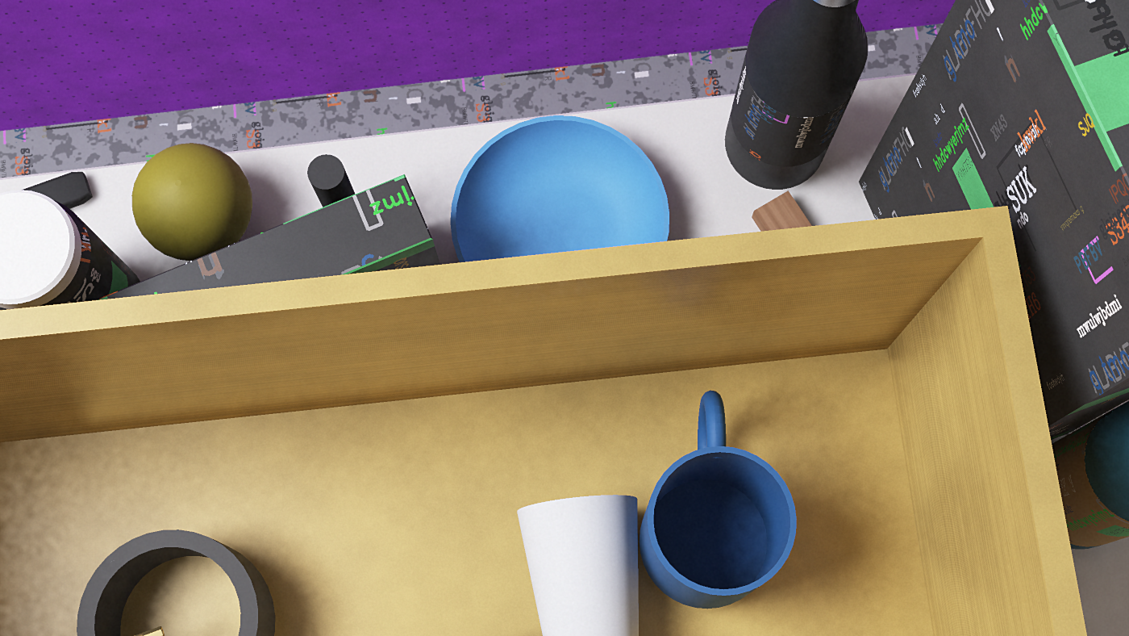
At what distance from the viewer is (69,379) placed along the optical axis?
757mm

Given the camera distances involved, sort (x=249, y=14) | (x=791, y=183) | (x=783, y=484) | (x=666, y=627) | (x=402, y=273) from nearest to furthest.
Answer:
(x=402, y=273) → (x=783, y=484) → (x=666, y=627) → (x=791, y=183) → (x=249, y=14)

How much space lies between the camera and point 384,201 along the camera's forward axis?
2.692 ft

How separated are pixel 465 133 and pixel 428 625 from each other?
28.8cm

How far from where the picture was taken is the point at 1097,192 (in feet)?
2.02

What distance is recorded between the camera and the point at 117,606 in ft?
2.78

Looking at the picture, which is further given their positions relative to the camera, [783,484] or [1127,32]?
[783,484]

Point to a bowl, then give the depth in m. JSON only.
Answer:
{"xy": [556, 192], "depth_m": 0.916}

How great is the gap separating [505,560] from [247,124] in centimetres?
91.5

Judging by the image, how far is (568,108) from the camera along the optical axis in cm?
166.1

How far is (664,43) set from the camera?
164.6cm

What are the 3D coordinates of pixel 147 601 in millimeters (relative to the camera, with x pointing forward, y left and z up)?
(861, 230, -156)

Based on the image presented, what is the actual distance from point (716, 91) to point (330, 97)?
0.41 meters

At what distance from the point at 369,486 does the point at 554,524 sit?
124mm

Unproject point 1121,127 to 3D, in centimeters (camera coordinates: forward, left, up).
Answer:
(59.3, -21.1, 7.2)

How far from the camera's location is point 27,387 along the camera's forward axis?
2.506 feet

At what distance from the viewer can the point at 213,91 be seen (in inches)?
64.01

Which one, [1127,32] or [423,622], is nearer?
[1127,32]
